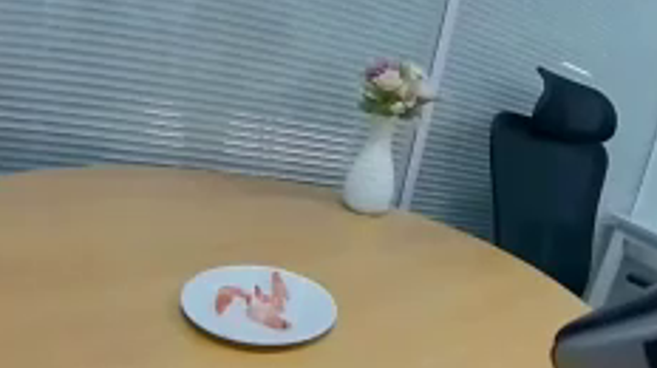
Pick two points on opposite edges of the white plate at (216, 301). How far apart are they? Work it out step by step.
Actual size ≈ 15.1 cm
Opposite edges: (182, 305), (335, 305)
Apparent size = 335 - 182 = 153 px
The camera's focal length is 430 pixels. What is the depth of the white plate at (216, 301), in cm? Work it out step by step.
Distance = focal length × actual size / apparent size = 430 × 15.1 / 153 = 42.4 cm
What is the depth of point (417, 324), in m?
0.457
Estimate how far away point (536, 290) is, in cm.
64.2
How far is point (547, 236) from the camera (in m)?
1.117
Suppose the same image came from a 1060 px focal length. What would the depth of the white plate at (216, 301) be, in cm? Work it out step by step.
Distance = focal length × actual size / apparent size = 1060 × 15.1 / 153 = 104.6 cm
